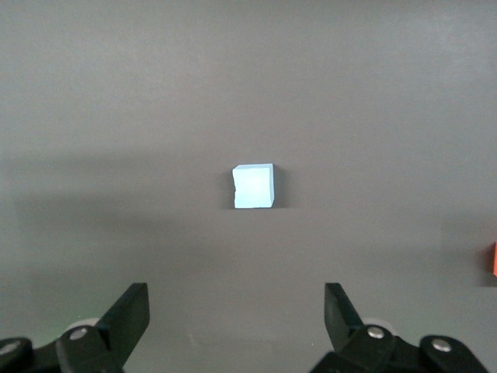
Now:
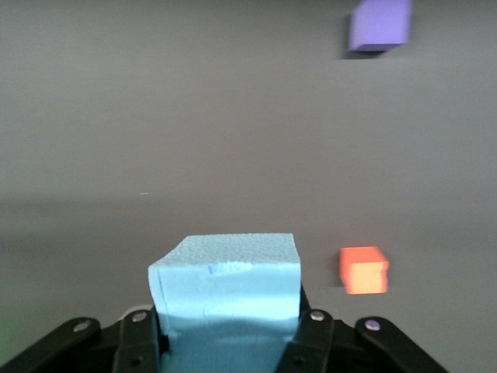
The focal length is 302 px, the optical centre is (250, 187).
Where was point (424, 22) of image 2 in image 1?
out of view
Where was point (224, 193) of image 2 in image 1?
[362, 175]
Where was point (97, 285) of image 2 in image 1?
[207, 280]
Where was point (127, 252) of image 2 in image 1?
[245, 242]
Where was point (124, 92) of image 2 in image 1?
[257, 64]
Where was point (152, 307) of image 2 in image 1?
on the gripper
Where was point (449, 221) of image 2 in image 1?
out of view
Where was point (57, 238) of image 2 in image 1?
[168, 226]
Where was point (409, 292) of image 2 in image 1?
out of view
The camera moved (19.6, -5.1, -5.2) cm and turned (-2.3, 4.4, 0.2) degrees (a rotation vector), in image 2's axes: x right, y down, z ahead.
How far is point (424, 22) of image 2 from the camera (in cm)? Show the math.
Same point in image 1: out of view, so can't triangulate
Depth by eye ≈ 48.0 cm
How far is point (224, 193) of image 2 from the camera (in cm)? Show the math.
Same point in image 1: (362, 175)
Lens distortion: small
Corrected for the turn = (362, 175) rotated by (2.3, -4.4, -0.2) degrees = (336, 163)
Shift in x = 336 - 224 = 112 px
Pixels from centre = 336 - 250 = 86 px
Depth = (focal length × move right - pixels from centre × move ahead) / shift = (302 × 19.6 - 86 × (-5.2)) / 112 = (5919.2 - (-447.2)) / 112 = 6366.4 / 112 = 56.8 cm
